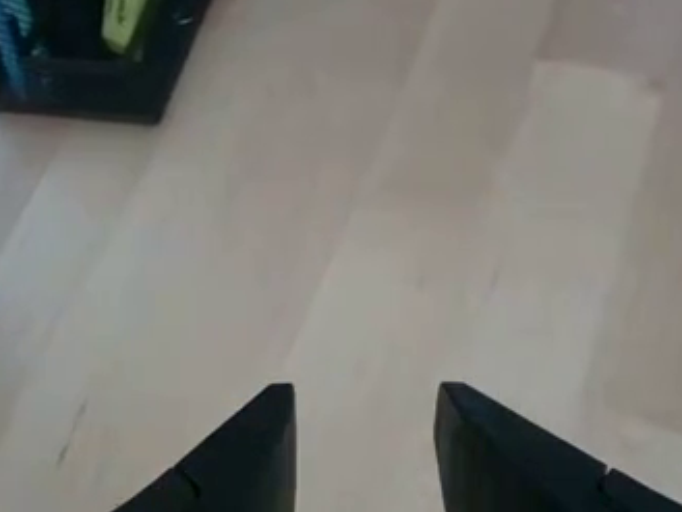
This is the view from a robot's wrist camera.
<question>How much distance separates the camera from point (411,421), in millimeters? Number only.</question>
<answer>216</answer>
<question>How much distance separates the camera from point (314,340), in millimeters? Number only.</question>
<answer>234</answer>
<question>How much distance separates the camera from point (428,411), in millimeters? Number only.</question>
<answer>217</answer>
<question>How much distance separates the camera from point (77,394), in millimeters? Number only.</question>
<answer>237</answer>
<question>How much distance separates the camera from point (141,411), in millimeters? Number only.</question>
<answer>231</answer>
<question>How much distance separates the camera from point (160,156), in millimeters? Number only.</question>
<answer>286</answer>
